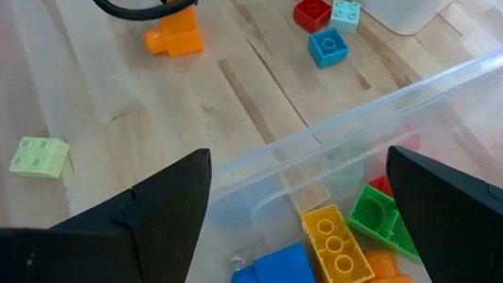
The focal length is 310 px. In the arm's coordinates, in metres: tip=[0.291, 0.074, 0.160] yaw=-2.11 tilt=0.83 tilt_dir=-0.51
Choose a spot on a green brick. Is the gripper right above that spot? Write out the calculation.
Green brick: pixel (40, 156)
Where the gripper would land: (295, 225)
Offset right in the picture ≈ -0.221 m
Offset up in the picture ≈ 0.052 m
Picture right, in the arm's axes = (cos(yaw), sin(yaw)) = (cos(-2.11), sin(-2.11)) = (-0.513, -0.858)
Picture up, in the arm's axes = (-sin(yaw), cos(yaw)) = (0.858, -0.513)
Move = offset right * picture right + offset up * picture up = -0.221 * (-0.513, -0.858) + 0.052 * (0.858, -0.513) = (0.158, 0.163) m
Goal = tip + move = (0.291, 0.074) + (0.158, 0.163) = (0.449, 0.237) m
Length of the move = sqrt(0.158^2 + 0.163^2) = 0.227 m
Lined up (within 0.02 m)? 0.227 >= 0.02, so no
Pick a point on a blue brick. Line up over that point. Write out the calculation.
Blue brick: pixel (328, 47)
Where the gripper would land: (295, 225)
Offset right in the picture ≈ 0.038 m
Offset up in the picture ≈ 0.176 m
Picture right, in the arm's axes = (cos(yaw), sin(yaw)) = (cos(-2.11), sin(-2.11)) = (-0.513, -0.858)
Picture up, in the arm's axes = (-sin(yaw), cos(yaw)) = (0.858, -0.513)
Move = offset right * picture right + offset up * picture up = 0.038 * (-0.513, -0.858) + 0.176 * (0.858, -0.513) = (0.132, -0.123) m
Goal = tip + move = (0.291, 0.074) + (0.132, -0.123) = (0.423, -0.049) m
Length of the move = sqrt(0.132^2 + (-0.123)^2) = 0.180 m
Lined up before moving (within 0.02 m)? 0.180 >= 0.02, so no
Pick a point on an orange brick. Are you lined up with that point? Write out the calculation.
Orange brick: pixel (173, 38)
Where the gripper would land: (295, 225)
Offset right in the picture ≈ -0.124 m
Offset up in the picture ≈ 0.181 m
Picture right, in the arm's axes = (cos(yaw), sin(yaw)) = (cos(-2.11), sin(-2.11)) = (-0.513, -0.858)
Picture up, in the arm's axes = (-sin(yaw), cos(yaw)) = (0.858, -0.513)
Move = offset right * picture right + offset up * picture up = -0.124 * (-0.513, -0.858) + 0.181 * (0.858, -0.513) = (0.219, 0.014) m
Goal = tip + move = (0.291, 0.074) + (0.219, 0.014) = (0.510, 0.088) m
Length of the move = sqrt(0.219^2 + 0.014^2) = 0.219 m
Lined up (within 0.02 m)? 0.219 >= 0.02, so no
